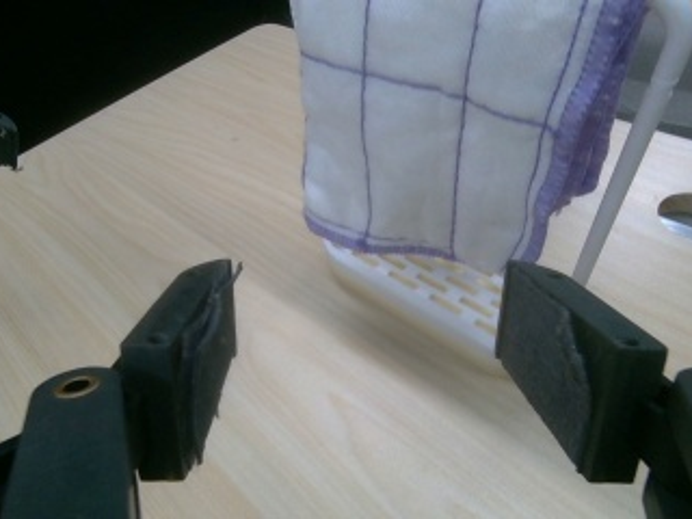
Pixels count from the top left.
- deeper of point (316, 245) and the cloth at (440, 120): point (316, 245)
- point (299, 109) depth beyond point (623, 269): 168 mm
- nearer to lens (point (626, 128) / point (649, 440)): point (649, 440)
